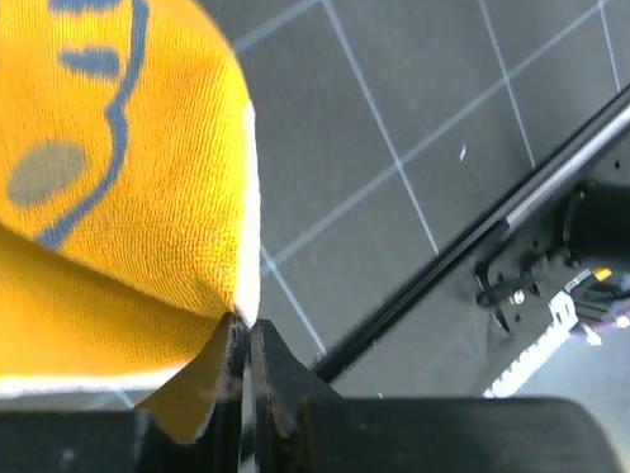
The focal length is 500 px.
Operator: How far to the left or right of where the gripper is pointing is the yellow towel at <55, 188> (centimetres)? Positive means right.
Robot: -7.3
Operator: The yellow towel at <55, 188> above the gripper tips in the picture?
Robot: Yes
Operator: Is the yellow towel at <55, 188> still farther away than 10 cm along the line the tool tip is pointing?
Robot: No
